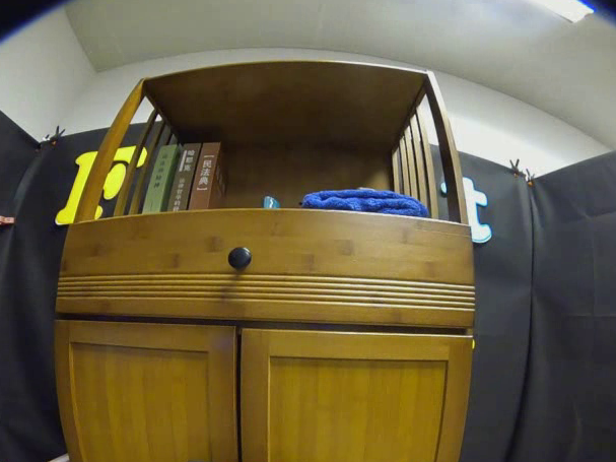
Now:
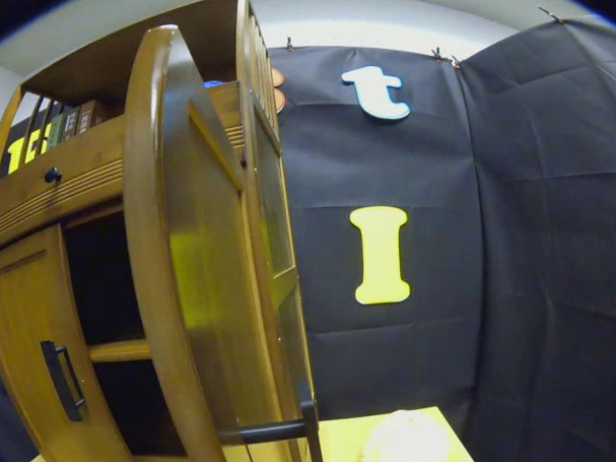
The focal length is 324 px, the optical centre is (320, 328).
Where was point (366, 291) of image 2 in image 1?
hidden
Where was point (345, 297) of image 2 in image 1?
hidden
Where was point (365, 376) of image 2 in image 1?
out of view
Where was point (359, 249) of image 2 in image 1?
hidden
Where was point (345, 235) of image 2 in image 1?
hidden
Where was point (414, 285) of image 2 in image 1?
hidden
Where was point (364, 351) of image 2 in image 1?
hidden
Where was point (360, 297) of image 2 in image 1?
hidden
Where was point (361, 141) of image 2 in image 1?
hidden
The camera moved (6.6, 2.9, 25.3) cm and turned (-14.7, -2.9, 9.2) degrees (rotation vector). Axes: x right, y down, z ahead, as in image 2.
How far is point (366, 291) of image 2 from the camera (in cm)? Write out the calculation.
In image 1: hidden, so can't triangulate
Depth by eye ≈ 91.2 cm
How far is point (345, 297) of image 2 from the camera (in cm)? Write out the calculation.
In image 1: hidden, so can't triangulate
Depth by eye ≈ 90.6 cm
